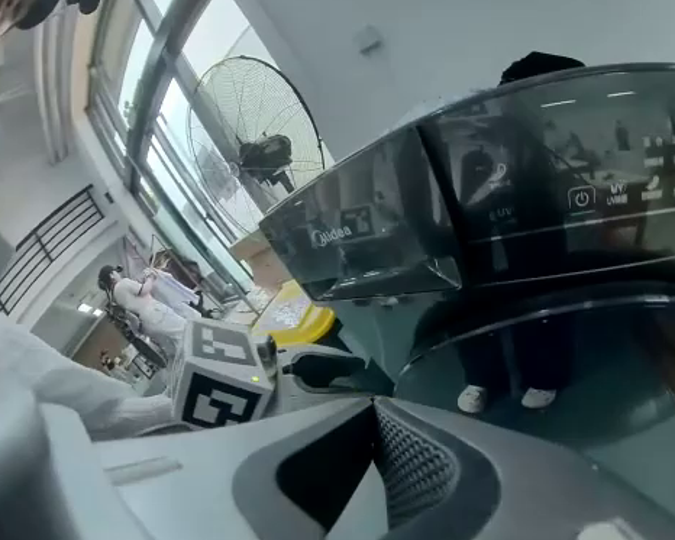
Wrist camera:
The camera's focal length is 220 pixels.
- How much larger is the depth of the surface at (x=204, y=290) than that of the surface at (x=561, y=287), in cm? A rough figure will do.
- The surface at (x=204, y=290) sits 320 cm further back.
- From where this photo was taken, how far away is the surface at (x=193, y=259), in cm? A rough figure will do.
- Looks like 321 cm.
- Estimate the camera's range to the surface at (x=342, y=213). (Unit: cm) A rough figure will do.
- Maybe 18 cm.
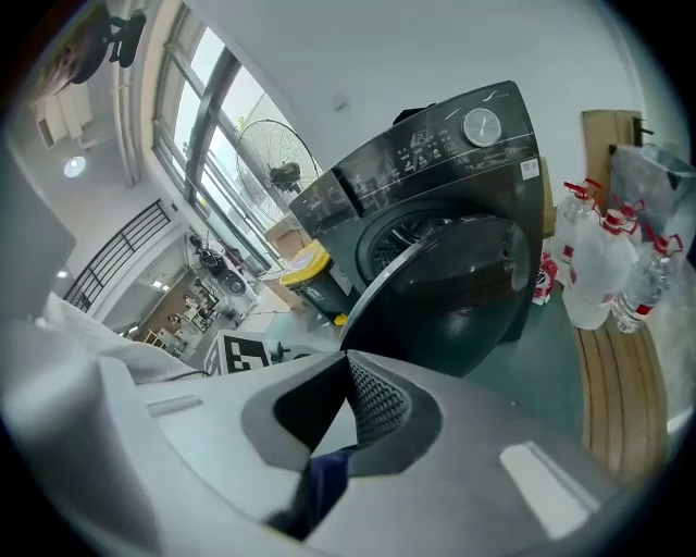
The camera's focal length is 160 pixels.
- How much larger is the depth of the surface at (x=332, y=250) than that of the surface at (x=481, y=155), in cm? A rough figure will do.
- The surface at (x=332, y=250) sits 34 cm further back.
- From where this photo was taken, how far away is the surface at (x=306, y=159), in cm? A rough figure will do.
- Looks like 108 cm.
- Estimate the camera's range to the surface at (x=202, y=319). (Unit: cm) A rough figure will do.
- Maybe 452 cm.
